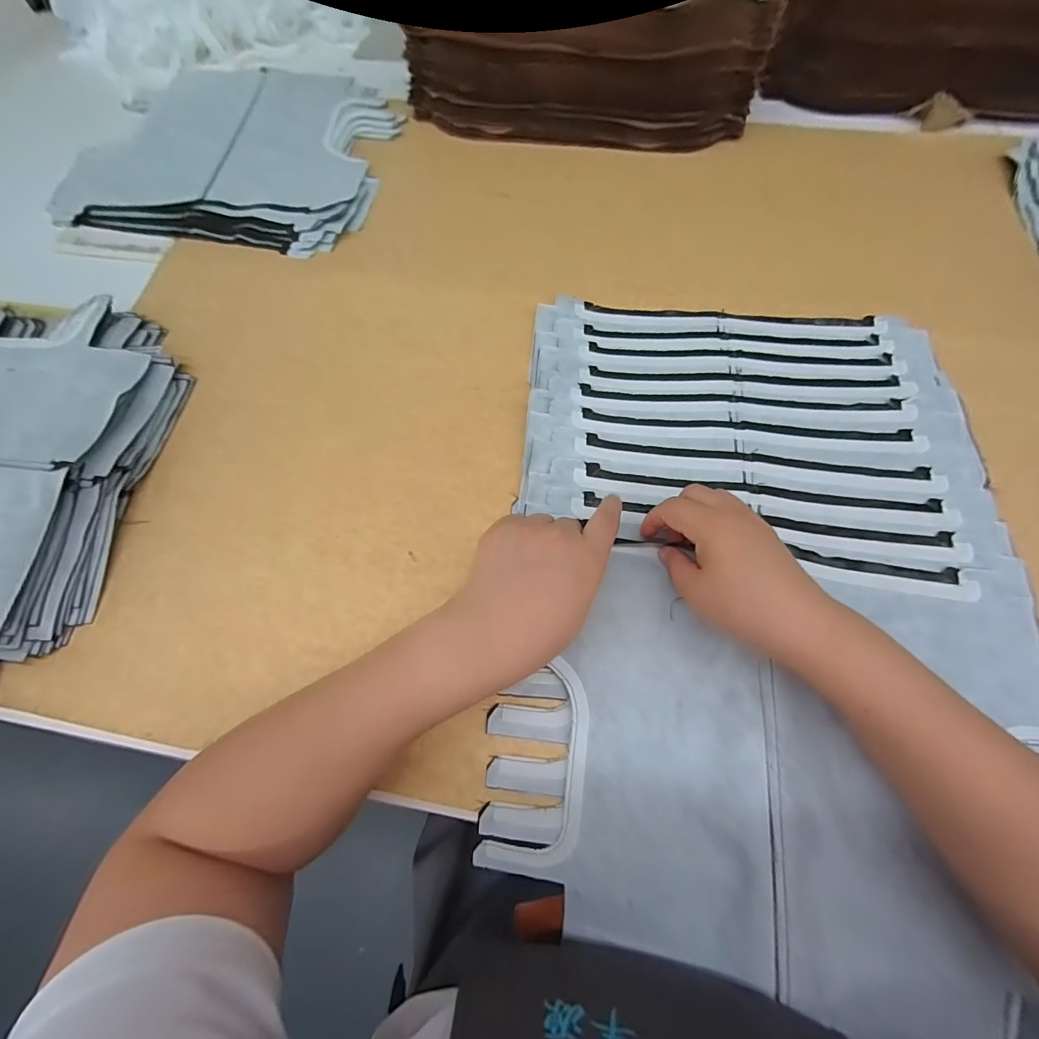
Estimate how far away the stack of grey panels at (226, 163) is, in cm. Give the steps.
Edges: (77, 156), (375, 193)
Actual size ~ 37.8 cm
Size in pixels = sqrt((375 - 77)**2 + (193 - 156)**2) = 300 px
Focal length ~ 450 px
Distance = focal length * actual size / size in pixels = 450 * 37.8 / 300 = 56.7 cm
